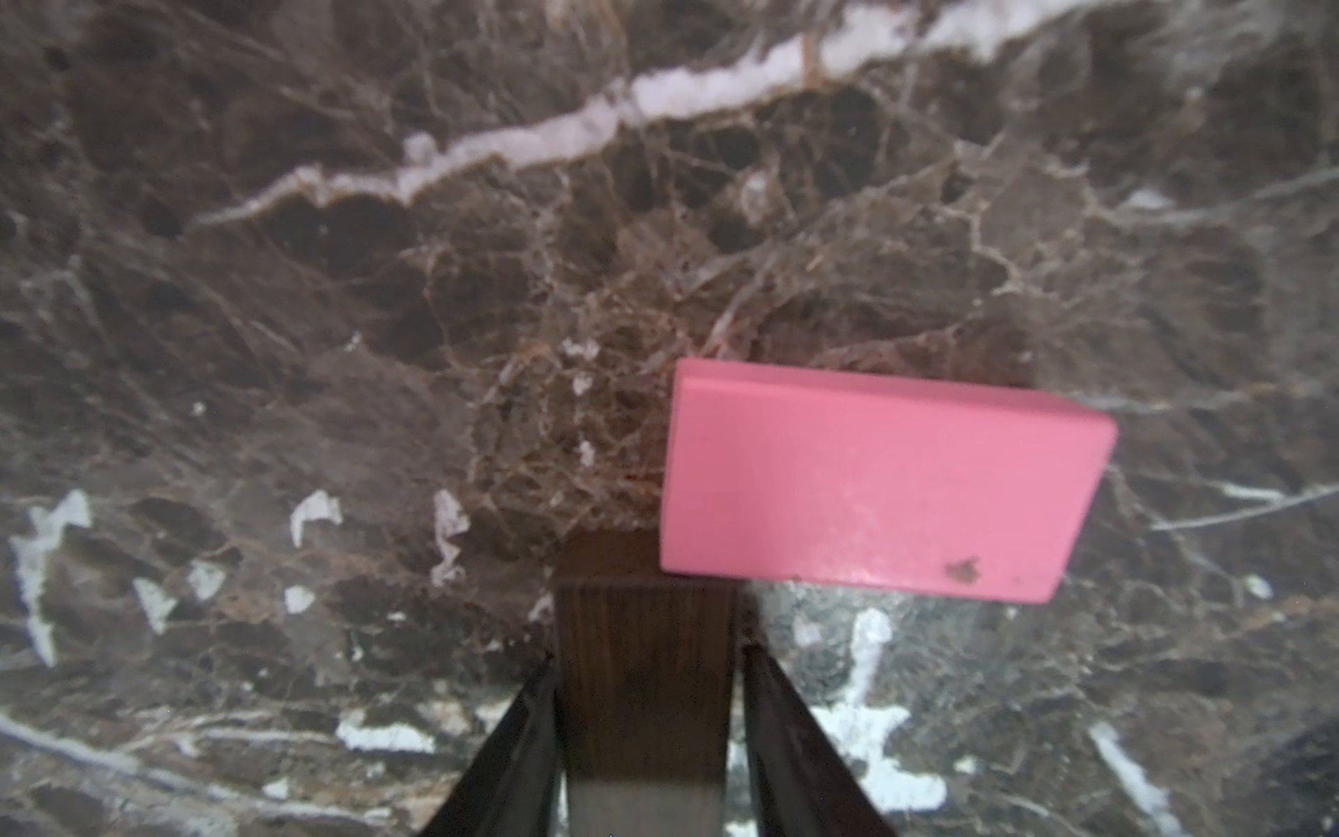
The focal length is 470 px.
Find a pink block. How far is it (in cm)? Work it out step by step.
Pixel: (839, 478)
Opposite edges: (666, 463), (1089, 502)
Size in pixels = √((1089 − 666)² + (502 − 463)²) = 425 px
Real size ≈ 6.1 cm
Depth = focal length × real size ÷ size in pixels = 470 × 6.1 ÷ 425 = 6.7 cm
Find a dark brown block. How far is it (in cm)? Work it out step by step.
Pixel: (644, 623)
Opposite edges: (559, 684), (731, 684)
Size in pixels = 731 − 559 = 172 px
Real size ≈ 2.8 cm
Depth = focal length × real size ÷ size in pixels = 470 × 2.8 ÷ 172 = 7.7 cm
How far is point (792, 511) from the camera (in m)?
0.068
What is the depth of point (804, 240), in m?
0.071
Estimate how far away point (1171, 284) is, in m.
0.072
